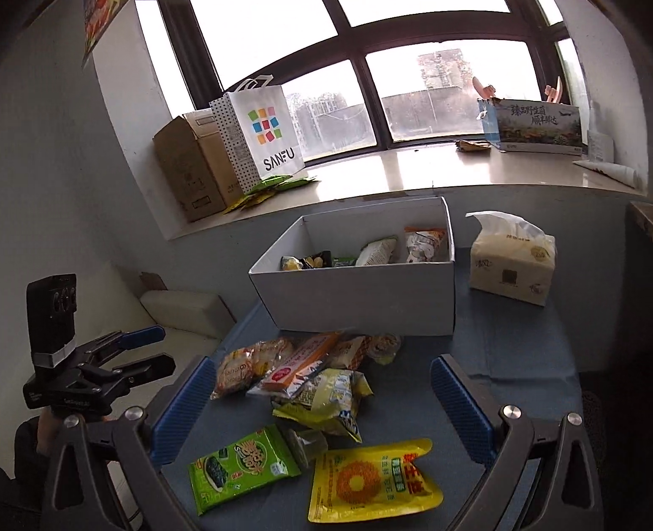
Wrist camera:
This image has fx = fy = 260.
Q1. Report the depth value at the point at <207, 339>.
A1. About 92.8 cm.

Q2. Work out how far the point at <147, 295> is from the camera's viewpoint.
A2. About 113.0 cm.

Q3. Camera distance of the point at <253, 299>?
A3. About 84.9 cm.

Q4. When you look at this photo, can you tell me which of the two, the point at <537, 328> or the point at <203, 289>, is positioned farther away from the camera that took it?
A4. The point at <203, 289>.

